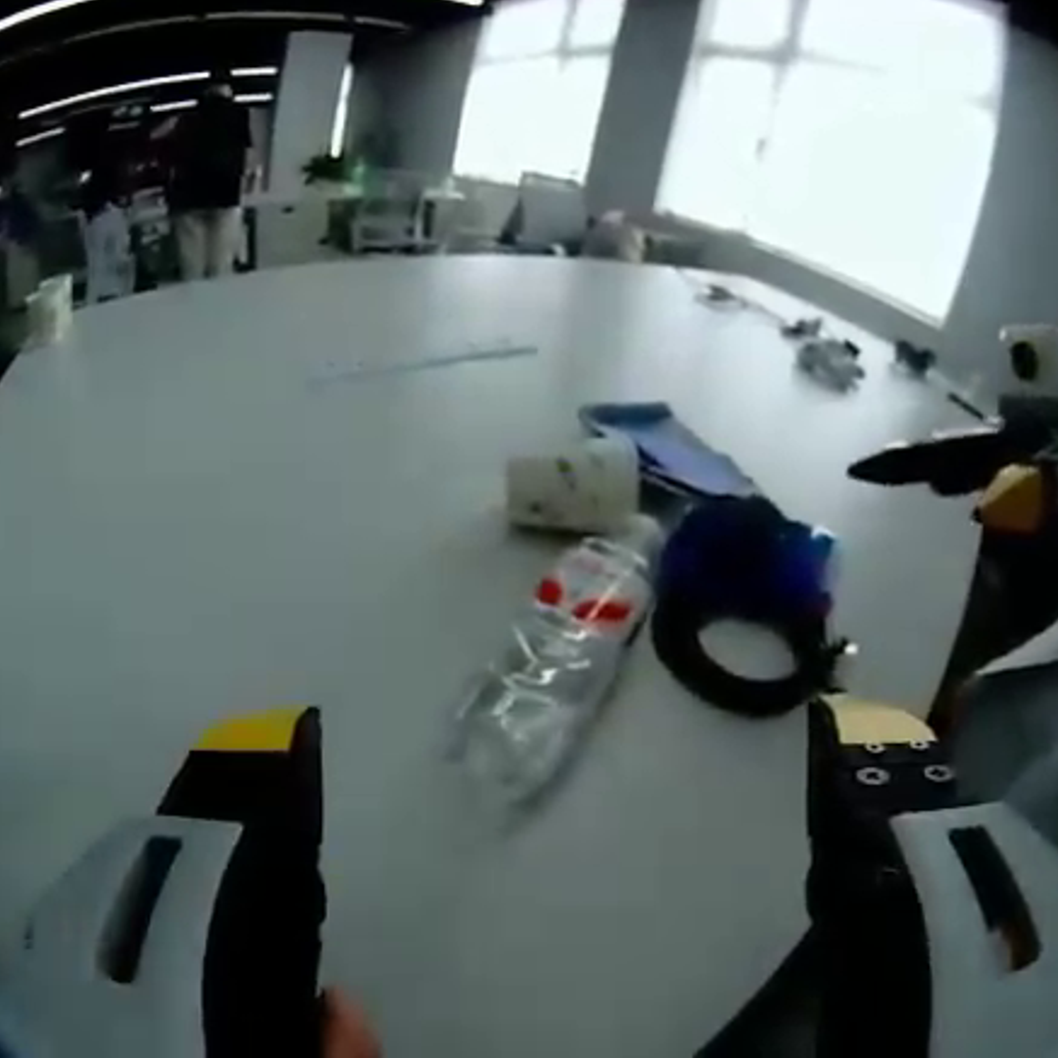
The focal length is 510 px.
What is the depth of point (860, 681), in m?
0.28
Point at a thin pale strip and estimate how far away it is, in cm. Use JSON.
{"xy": [429, 361], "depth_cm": 56.2}
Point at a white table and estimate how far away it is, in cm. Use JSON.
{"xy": [207, 526], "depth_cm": 29.0}
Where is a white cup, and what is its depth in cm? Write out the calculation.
Position in the image: (570, 483)
Opposite edges: (507, 485), (637, 485)
Span in pixels = 637 - 507 = 130 px
Physical span: about 8.2 cm
Distance from the camera = focal length * physical span / span in pixels = 510 * 8.2 / 130 = 32.2 cm
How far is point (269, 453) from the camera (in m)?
0.37
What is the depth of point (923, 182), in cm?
152.0
